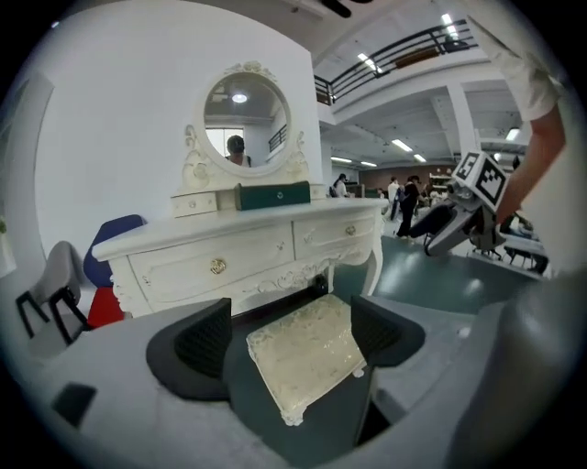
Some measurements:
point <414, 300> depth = 33.6 in
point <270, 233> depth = 13.1 in
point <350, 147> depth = 173.6 in
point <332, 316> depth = 15.4 in
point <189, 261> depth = 9.4 in
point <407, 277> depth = 46.2 in
